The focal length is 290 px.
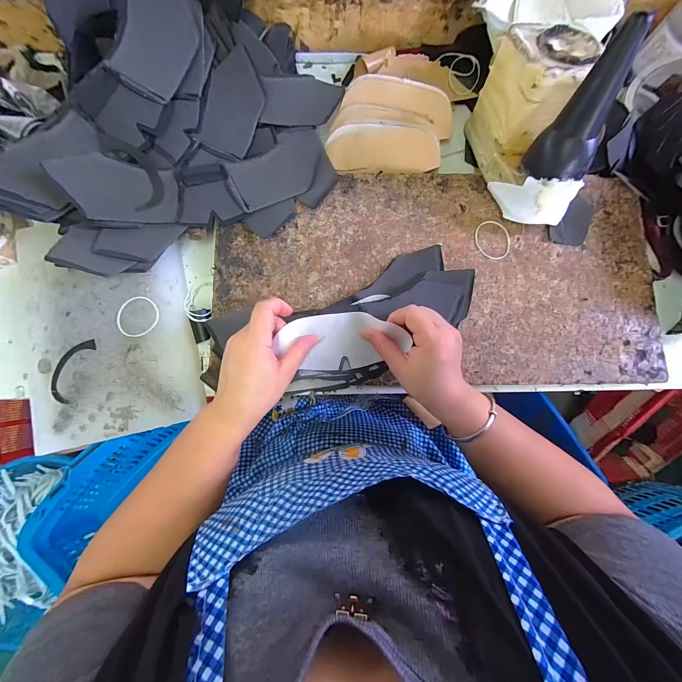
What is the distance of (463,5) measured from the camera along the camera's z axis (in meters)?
0.41

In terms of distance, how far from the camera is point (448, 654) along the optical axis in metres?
0.15

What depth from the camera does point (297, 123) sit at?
0.42 meters

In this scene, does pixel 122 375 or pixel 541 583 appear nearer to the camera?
pixel 541 583

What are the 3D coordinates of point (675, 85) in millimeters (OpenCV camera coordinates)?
(500, -383, 438)

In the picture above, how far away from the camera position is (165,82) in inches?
13.85

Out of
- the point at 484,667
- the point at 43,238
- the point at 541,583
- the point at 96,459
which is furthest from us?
the point at 96,459

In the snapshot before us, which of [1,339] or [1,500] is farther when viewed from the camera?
[1,500]

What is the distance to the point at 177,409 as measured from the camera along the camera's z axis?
360mm

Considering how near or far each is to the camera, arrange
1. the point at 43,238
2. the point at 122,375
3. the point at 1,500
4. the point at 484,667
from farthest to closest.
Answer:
the point at 1,500 > the point at 43,238 > the point at 122,375 > the point at 484,667

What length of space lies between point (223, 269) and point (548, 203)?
41.9cm

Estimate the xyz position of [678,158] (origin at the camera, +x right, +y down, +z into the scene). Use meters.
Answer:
(0.441, -0.238, 0.382)

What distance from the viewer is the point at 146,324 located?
0.37 meters

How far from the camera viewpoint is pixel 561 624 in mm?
155

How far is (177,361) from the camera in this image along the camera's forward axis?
36.5cm

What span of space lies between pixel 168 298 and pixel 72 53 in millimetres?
308

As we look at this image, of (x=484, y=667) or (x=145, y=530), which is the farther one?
(x=145, y=530)

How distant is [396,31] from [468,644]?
679mm

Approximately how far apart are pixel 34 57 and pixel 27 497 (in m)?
1.23

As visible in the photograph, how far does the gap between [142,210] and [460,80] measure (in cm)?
50.5

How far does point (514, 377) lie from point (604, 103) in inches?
11.90

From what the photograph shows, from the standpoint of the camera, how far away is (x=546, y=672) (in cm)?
13.8

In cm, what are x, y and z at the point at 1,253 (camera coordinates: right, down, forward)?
(-44.3, -11.4, 38.2)
